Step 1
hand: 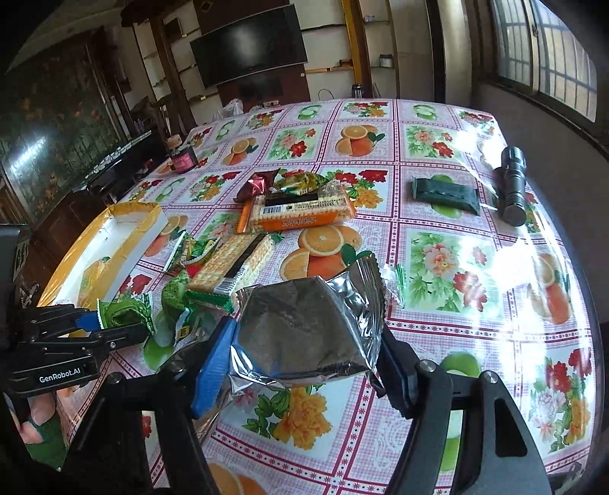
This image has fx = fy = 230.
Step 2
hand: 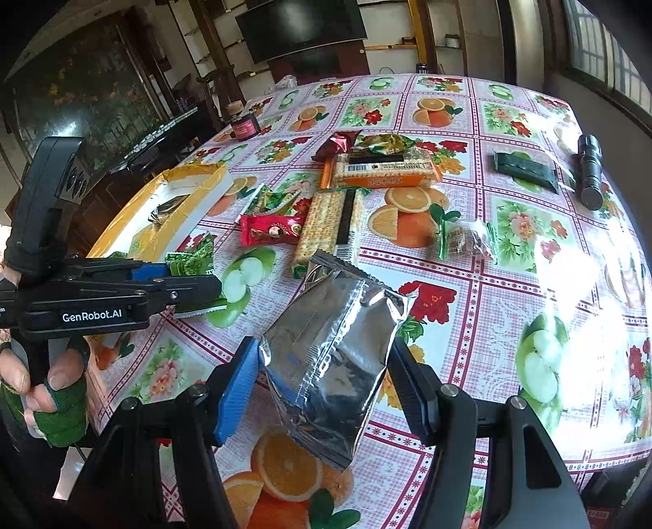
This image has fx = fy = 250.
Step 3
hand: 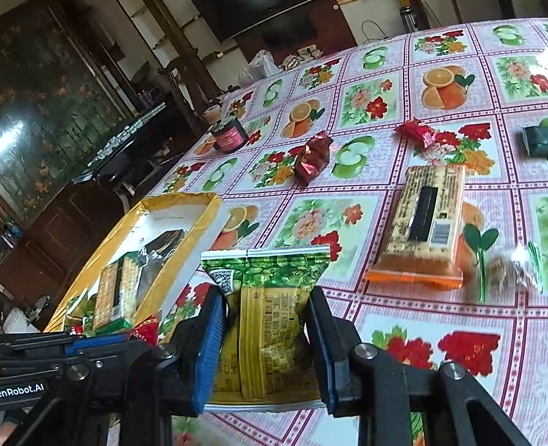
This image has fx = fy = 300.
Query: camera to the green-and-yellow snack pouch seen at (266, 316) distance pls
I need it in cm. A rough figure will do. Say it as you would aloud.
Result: Eleven centimetres.
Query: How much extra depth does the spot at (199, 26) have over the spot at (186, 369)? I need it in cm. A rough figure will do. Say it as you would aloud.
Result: Two hundred thirty-two centimetres.
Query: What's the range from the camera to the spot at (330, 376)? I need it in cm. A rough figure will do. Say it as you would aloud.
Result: Seven centimetres.
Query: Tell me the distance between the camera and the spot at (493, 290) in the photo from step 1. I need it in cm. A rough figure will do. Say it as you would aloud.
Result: Fifteen centimetres.
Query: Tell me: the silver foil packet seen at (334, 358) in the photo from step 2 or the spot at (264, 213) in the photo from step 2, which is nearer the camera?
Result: The silver foil packet seen at (334, 358) in the photo from step 2.
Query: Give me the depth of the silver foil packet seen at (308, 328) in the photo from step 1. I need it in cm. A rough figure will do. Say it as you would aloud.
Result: Ten centimetres.
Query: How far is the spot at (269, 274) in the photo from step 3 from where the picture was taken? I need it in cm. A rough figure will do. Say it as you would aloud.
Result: Eleven centimetres.
